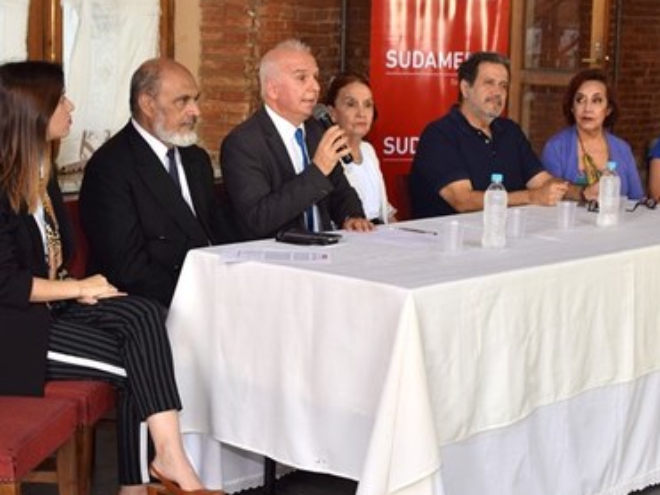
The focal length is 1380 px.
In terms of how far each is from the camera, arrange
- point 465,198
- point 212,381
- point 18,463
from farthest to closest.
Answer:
point 465,198
point 212,381
point 18,463

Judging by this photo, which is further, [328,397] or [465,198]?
[465,198]

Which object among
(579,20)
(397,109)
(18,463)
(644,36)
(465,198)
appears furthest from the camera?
(644,36)

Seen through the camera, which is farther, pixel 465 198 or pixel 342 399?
pixel 465 198

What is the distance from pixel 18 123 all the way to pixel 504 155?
7.63 feet

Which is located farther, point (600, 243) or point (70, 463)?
point (600, 243)

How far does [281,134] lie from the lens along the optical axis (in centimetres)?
455

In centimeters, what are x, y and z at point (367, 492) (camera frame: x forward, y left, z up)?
(338, -9, -60)

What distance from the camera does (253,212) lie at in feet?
14.4

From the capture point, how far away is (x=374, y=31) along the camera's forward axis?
22.4 ft

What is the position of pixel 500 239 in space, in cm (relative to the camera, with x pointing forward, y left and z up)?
(414, -51, 2)

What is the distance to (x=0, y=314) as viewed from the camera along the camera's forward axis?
3.64m

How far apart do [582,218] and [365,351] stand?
5.42 ft

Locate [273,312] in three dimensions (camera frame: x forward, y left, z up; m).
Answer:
(3.70, 0.15, -0.17)

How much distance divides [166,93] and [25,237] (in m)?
0.79

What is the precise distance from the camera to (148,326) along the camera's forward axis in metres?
3.74

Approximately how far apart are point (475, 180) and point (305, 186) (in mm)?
1189

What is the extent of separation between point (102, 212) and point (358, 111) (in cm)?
143

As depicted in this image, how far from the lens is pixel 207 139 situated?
269 inches

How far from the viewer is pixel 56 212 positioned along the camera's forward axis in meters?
3.94

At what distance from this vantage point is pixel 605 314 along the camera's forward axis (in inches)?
160

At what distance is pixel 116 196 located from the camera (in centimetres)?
418

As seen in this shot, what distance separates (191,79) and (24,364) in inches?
45.9
